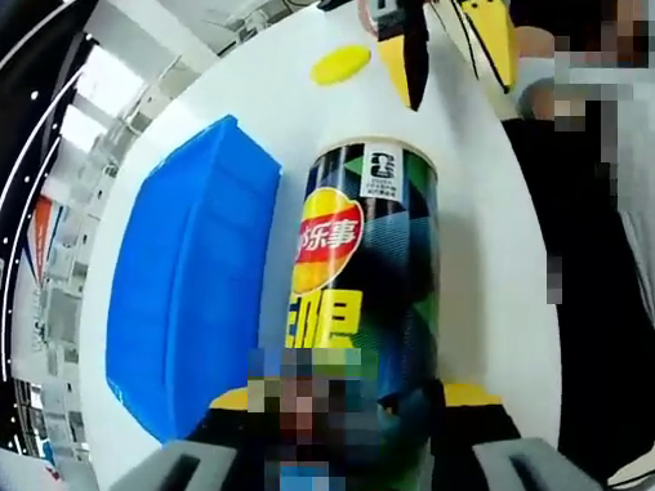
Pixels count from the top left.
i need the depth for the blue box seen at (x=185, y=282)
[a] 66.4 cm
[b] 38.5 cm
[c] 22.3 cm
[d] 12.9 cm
d

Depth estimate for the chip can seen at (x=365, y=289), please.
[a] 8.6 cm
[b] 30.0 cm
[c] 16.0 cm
a

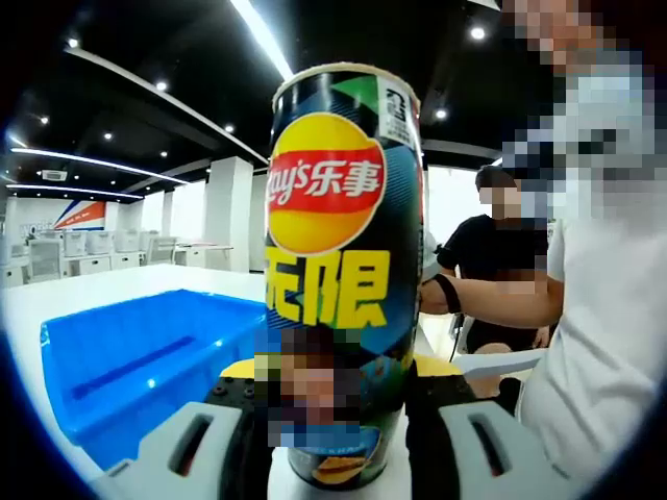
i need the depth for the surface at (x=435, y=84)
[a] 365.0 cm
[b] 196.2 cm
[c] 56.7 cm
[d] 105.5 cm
b

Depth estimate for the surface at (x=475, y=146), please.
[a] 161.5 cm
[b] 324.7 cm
b

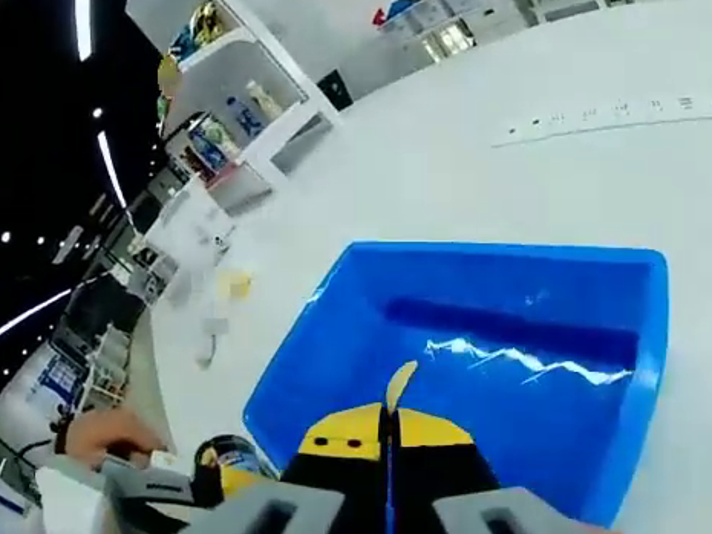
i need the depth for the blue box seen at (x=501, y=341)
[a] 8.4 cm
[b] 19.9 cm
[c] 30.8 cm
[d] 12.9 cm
b

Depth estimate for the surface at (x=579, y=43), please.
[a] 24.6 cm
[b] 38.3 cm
b

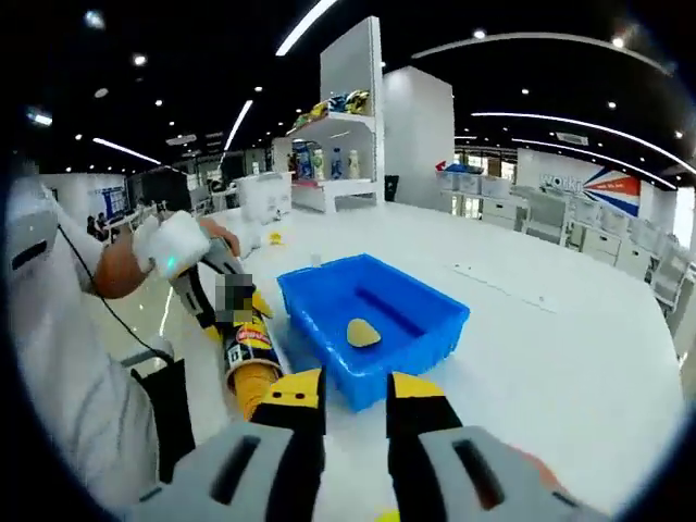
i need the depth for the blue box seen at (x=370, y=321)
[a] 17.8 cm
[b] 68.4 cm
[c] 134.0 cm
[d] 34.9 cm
d

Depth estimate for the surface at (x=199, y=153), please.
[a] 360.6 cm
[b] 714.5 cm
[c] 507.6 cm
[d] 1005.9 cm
c

